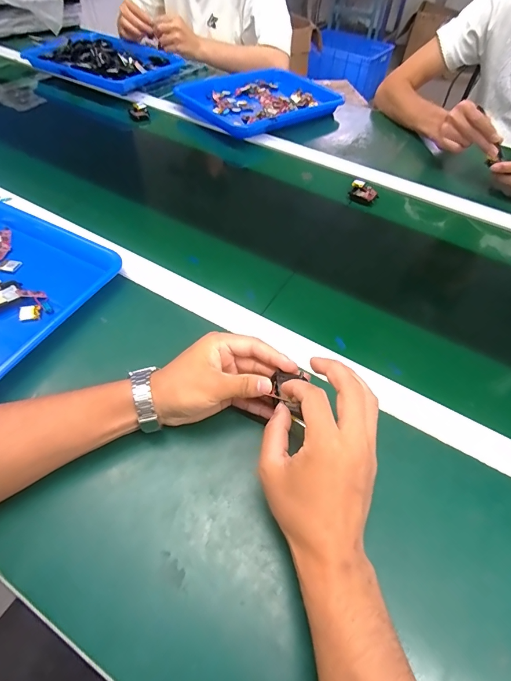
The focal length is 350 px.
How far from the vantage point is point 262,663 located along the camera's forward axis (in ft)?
0.823

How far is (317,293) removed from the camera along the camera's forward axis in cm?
46.5

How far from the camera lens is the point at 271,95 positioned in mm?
805

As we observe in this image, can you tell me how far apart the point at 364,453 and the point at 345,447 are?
0.018 m

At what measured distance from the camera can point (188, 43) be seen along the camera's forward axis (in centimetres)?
84.9

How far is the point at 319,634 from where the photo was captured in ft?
0.725

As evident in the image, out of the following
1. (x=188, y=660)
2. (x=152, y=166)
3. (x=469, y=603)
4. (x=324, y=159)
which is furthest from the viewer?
(x=152, y=166)

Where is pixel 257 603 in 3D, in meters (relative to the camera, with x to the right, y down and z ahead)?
(0.002, 0.203, 0.272)

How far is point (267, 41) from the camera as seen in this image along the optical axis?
0.899 metres

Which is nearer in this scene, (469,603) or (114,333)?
(469,603)

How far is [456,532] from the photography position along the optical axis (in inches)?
12.19

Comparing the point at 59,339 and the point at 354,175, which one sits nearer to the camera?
the point at 59,339

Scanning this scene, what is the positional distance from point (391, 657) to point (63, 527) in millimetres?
262

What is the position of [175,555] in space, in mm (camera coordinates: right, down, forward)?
(-66, 175, 289)

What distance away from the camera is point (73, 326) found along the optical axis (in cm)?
41.4

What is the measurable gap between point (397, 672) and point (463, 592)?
0.373ft

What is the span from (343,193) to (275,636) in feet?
2.017

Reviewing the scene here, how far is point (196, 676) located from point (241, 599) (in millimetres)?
53

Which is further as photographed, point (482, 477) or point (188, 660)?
point (482, 477)

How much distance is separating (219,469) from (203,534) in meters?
0.054

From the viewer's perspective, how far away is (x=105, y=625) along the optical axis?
264 millimetres

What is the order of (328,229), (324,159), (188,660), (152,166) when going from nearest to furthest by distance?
1. (188,660)
2. (328,229)
3. (324,159)
4. (152,166)

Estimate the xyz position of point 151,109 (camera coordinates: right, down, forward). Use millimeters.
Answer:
(-229, -509, 779)
